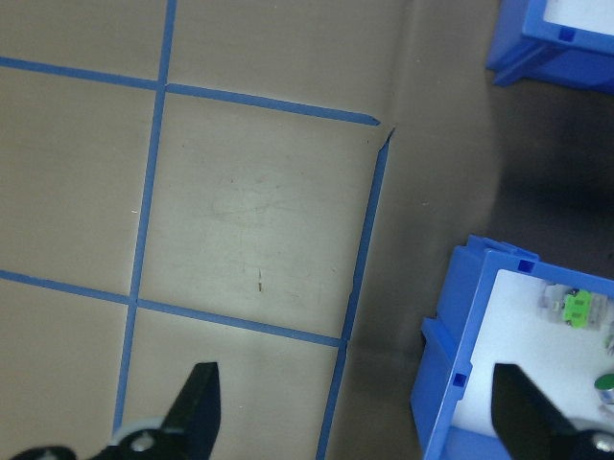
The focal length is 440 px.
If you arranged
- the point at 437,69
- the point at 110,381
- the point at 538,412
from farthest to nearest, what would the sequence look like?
the point at 110,381 → the point at 437,69 → the point at 538,412

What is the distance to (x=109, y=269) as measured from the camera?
479 millimetres

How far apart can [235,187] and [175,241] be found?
8.8 cm

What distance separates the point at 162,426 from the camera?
0.108 meters

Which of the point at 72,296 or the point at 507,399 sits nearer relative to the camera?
the point at 507,399

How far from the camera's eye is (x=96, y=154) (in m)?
0.465

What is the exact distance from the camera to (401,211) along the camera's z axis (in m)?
0.443

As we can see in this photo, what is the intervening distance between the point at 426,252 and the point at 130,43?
366 mm

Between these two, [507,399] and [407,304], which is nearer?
[507,399]

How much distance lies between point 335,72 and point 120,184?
25.0 cm

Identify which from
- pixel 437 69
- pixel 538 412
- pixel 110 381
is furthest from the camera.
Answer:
pixel 110 381

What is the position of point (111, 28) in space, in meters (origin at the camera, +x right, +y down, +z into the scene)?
(-0.202, -0.205, 0.449)

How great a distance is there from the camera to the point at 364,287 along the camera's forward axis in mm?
455

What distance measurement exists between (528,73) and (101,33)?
415 mm

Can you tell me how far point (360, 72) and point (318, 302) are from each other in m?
0.234

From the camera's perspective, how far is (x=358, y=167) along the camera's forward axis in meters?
0.442

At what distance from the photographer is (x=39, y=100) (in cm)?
46.5

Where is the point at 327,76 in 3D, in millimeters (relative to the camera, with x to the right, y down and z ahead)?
(16, -151, 435)

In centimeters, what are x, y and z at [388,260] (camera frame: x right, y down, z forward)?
(7.8, 3.0, 45.0)

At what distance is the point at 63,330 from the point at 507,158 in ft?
1.644

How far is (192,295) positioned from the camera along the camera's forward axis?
47.4cm

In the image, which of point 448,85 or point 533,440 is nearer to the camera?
point 533,440

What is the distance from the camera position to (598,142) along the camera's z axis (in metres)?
0.418
